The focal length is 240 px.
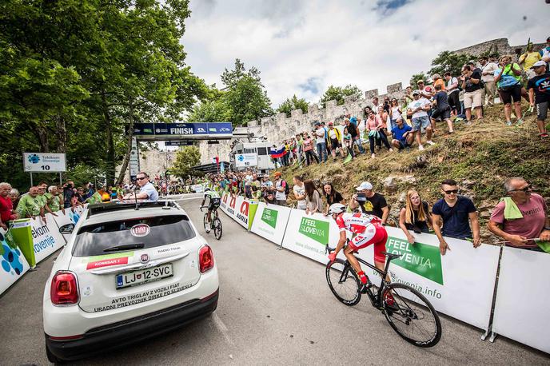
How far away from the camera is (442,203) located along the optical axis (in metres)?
3.68

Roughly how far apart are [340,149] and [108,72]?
444 inches

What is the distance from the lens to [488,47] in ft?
61.3

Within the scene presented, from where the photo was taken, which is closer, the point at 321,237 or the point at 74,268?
the point at 74,268

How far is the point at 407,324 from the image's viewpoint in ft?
9.86

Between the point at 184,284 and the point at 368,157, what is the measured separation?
9149mm

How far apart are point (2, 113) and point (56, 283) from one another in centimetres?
825

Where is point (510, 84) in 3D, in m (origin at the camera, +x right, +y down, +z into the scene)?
(6.46, -2.71, 6.53)

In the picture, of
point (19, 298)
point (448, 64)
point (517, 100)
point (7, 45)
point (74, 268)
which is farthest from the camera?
point (448, 64)

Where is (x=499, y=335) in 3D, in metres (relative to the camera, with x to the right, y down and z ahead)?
(2.72, 1.85, 2.89)

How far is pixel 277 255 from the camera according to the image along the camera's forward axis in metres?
6.41

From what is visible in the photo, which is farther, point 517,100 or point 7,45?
point 7,45

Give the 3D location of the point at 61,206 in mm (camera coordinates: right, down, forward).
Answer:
(-8101, 893, 9023)

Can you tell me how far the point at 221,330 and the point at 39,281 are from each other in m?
4.73

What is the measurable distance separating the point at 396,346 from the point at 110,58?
45.8 ft

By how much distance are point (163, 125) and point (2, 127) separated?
11364mm

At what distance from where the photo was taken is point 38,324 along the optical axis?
348 cm

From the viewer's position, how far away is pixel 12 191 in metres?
6.82

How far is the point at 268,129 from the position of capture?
34.6 metres

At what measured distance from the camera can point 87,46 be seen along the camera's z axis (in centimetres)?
916

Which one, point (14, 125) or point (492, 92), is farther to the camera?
point (14, 125)

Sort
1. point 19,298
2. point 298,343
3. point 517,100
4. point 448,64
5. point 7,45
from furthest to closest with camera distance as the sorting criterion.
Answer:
point 448,64 > point 7,45 > point 517,100 > point 19,298 > point 298,343

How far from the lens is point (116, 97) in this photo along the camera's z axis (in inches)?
642
